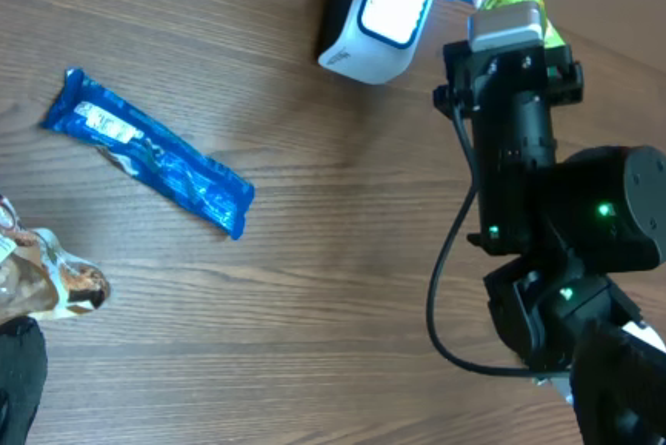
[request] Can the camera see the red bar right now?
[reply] Nope.
[request] Locate the bar with one point.
[reply] (148, 171)
